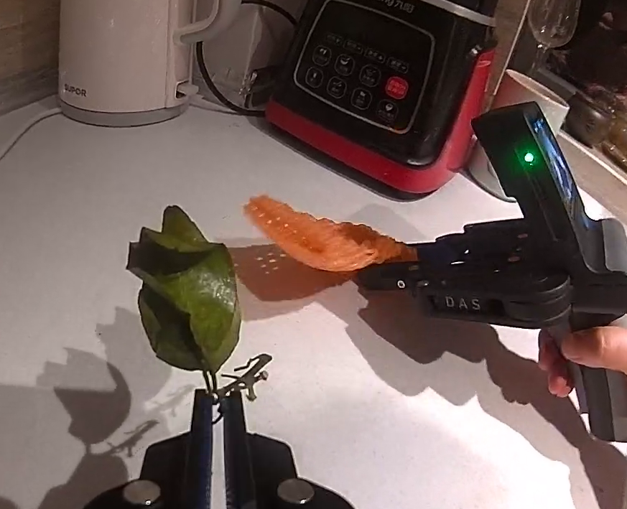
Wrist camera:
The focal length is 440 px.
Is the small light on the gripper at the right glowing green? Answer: Yes, it is green.
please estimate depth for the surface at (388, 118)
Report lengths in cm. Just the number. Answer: 38
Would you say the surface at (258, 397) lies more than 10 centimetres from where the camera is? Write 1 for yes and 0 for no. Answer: 1
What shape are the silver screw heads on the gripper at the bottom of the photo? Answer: The silver screw heads are round.
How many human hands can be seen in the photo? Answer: One human hand can be seen.
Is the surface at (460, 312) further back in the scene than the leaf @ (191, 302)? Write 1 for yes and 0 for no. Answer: 1
